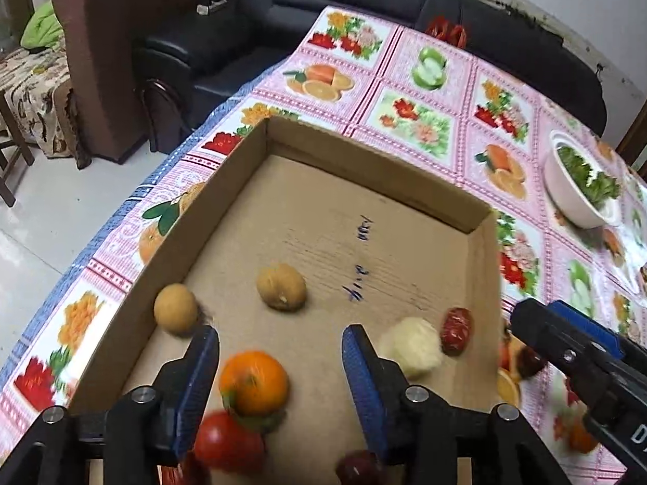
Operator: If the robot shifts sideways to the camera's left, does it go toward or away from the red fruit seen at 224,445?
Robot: Toward.
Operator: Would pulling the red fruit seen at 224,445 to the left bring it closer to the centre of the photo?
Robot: No.
